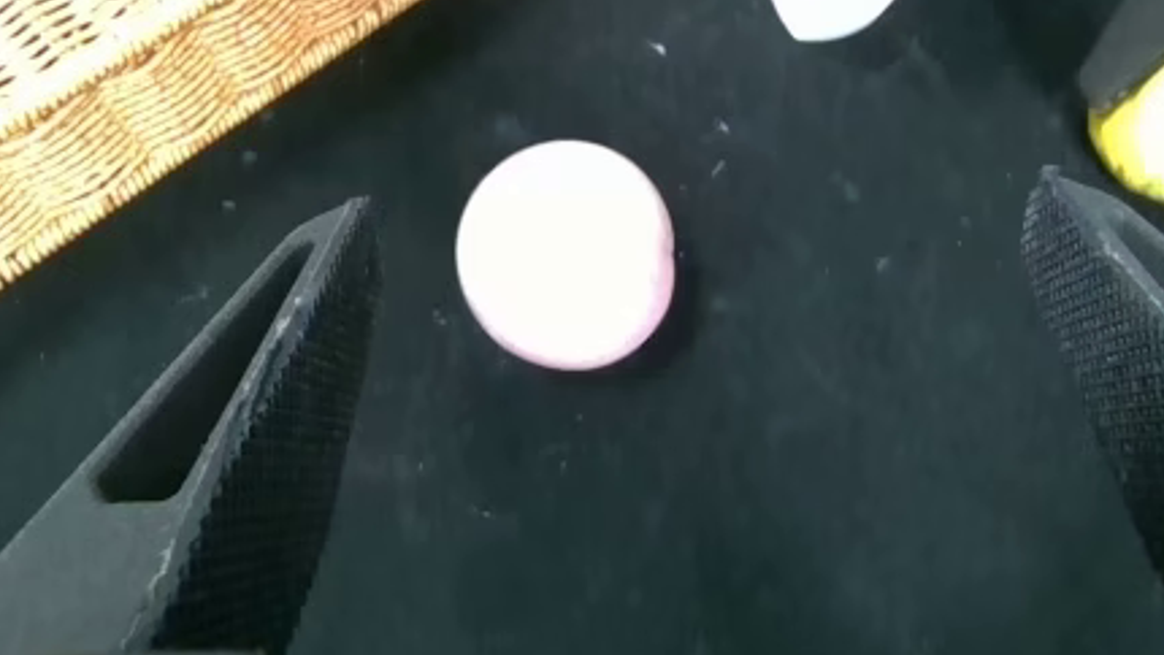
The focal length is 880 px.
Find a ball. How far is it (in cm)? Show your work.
Position in the image: (567, 250)
Edges: (565, 142), (565, 369)
Apparent size = 369 - 142 = 227 px
Physical size ~ 6.7 cm
Distance from the camera = focal length * physical size / apparent size = 880 * 6.7 / 227 = 26.0 cm
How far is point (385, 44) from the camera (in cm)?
30.9
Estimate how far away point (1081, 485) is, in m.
0.29
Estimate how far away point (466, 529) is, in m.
0.26
